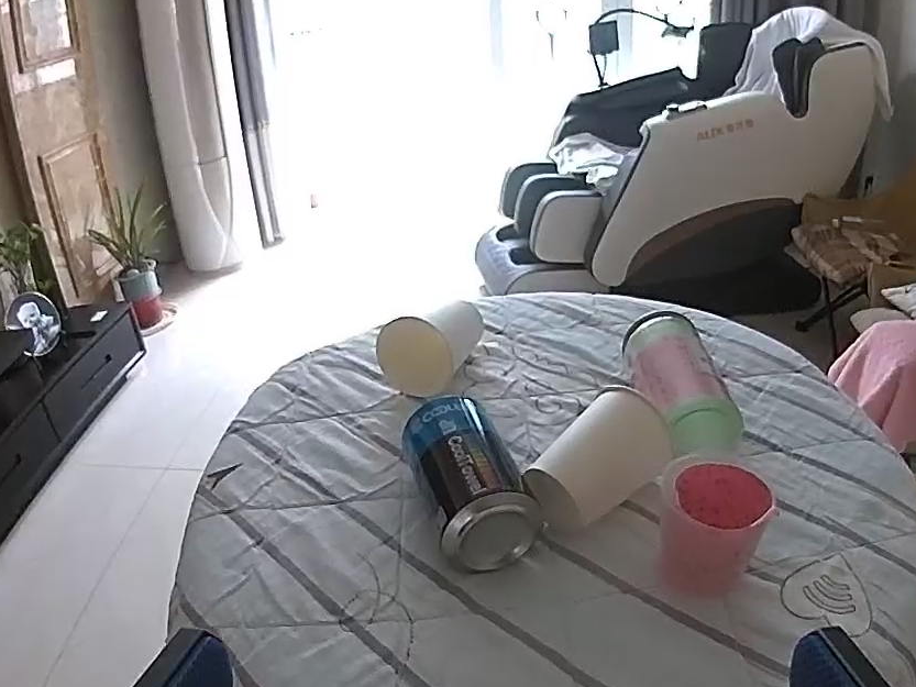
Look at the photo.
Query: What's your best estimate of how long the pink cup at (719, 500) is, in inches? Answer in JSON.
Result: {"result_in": 3.2}
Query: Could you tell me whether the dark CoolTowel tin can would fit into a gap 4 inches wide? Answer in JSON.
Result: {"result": true}
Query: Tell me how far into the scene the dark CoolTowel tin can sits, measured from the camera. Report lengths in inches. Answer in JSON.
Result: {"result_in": 16.3}
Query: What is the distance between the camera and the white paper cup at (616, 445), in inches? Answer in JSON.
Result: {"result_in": 16.9}
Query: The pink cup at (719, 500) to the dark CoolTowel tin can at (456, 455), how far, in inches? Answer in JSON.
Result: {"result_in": 6.5}
